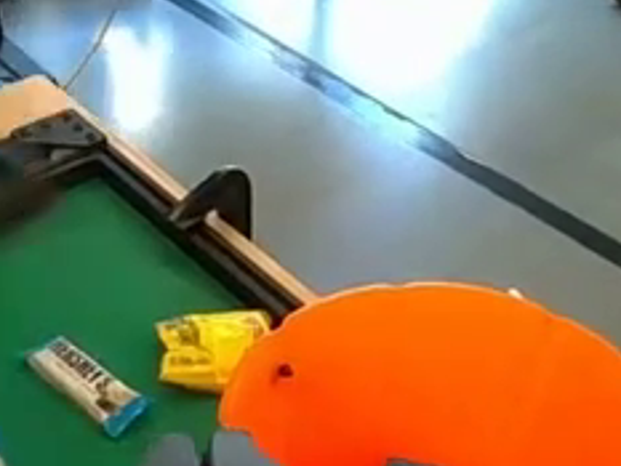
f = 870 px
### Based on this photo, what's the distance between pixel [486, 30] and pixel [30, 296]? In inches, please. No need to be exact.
roughly 102 in

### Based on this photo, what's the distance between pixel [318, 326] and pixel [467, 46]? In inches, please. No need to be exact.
roughly 103 in

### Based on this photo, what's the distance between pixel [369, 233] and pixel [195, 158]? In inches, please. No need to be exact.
roughly 21 in

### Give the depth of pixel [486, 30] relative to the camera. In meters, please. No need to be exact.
Close to 2.98 m.

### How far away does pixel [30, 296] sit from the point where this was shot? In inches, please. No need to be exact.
Pixel [30, 296] sits about 23 in away.

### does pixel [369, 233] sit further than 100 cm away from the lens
Yes.

